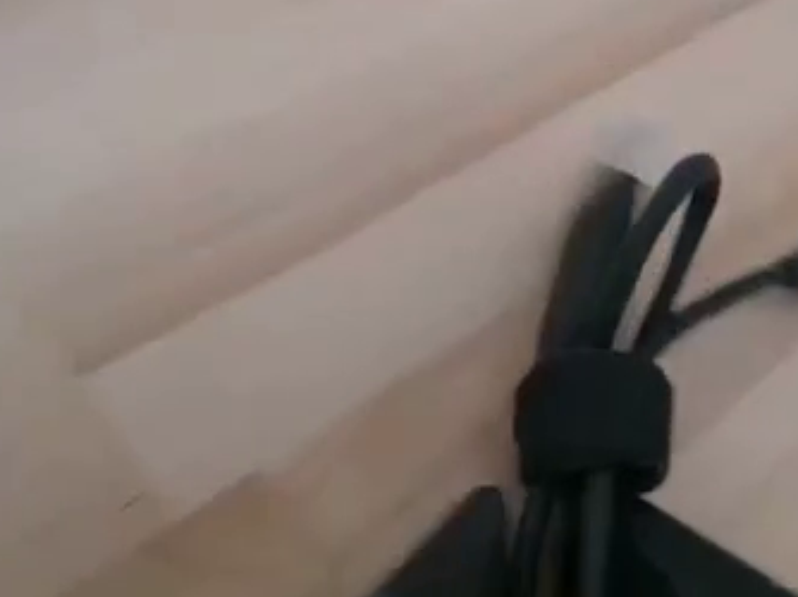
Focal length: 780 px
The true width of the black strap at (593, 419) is 1.7 cm.
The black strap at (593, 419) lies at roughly 8.2 cm from the camera.
